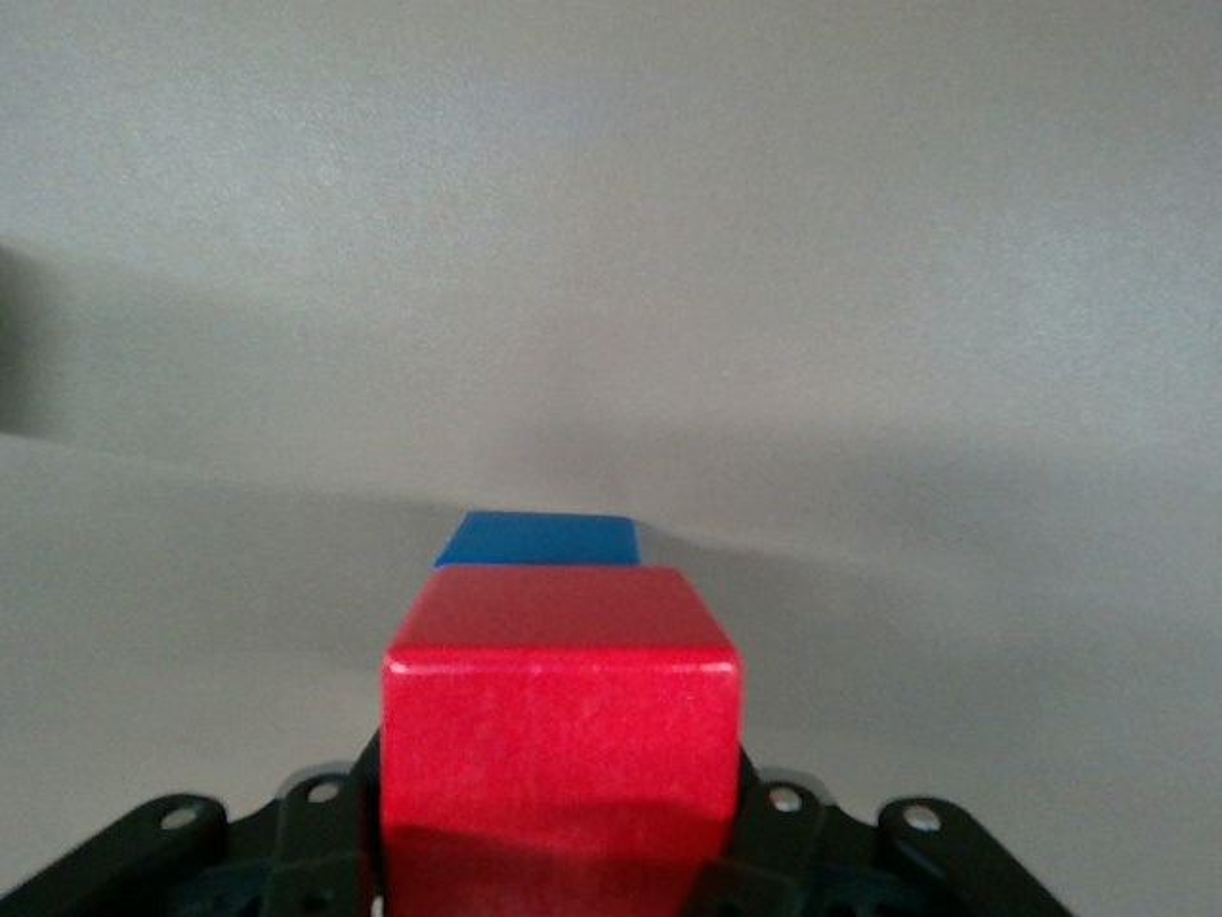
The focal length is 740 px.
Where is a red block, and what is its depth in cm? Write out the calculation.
Location: (562, 702)
Edges: (382, 741), (737, 741)
Size in pixels = 737 − 382 = 355 px
Physical size ≈ 5.1 cm
Distance = focal length × physical size ÷ size in pixels = 740 × 5.1 ÷ 355 = 10.6 cm
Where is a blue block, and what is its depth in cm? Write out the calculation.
Location: (545, 539)
Edges: (451, 539), (636, 537)
Size in pixels = √((636 − 451)² + (539 − 537)²) = 185 px
Physical size ≈ 4.9 cm
Distance = focal length × physical size ÷ size in pixels = 740 × 4.9 ÷ 185 = 19.6 cm
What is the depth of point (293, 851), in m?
0.10
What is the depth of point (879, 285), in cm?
20.6
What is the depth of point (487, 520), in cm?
20.7
